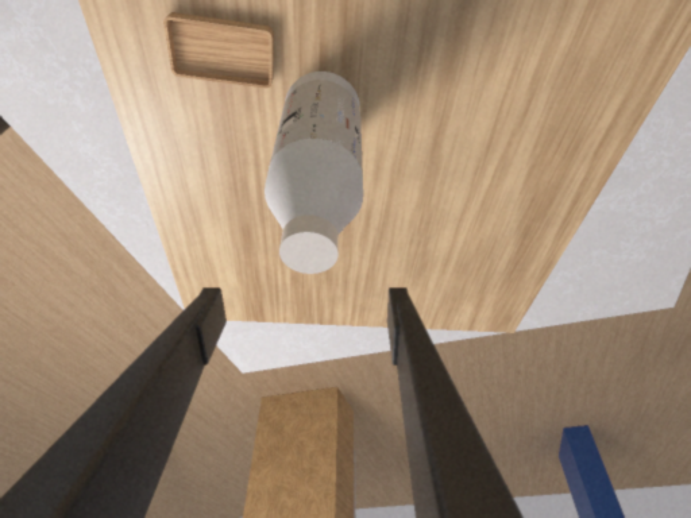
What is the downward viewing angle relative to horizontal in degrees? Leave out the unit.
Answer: 44
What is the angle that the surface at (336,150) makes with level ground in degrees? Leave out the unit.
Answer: 90
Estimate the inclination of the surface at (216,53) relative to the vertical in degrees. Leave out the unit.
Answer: 90
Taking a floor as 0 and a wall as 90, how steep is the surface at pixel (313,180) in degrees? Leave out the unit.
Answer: 63
